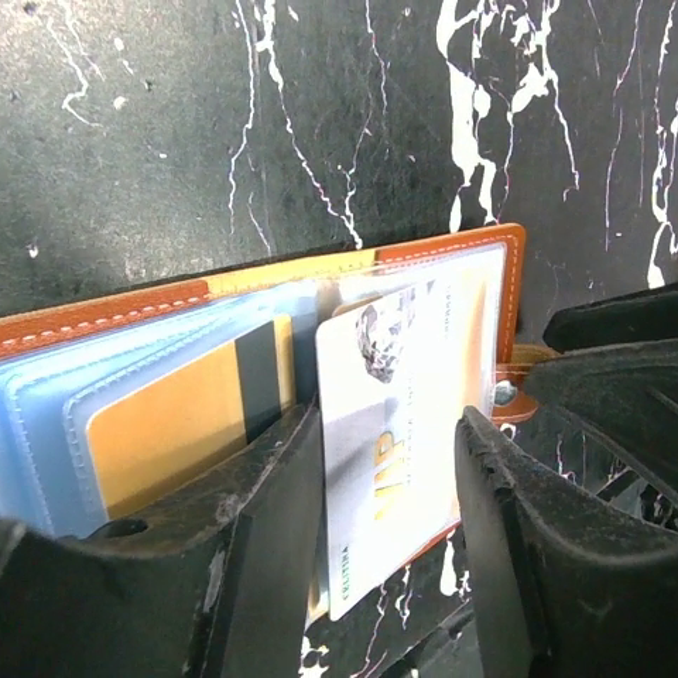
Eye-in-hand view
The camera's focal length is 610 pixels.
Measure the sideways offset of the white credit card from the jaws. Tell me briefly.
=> It comes to 0.5 centimeters to the right.
